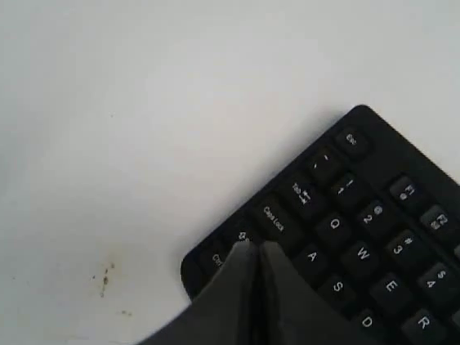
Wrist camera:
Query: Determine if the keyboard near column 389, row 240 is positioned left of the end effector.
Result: no
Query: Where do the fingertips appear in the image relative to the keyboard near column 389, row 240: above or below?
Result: below
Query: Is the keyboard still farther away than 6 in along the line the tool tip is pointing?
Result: no
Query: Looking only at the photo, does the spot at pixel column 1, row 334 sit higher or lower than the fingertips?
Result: lower
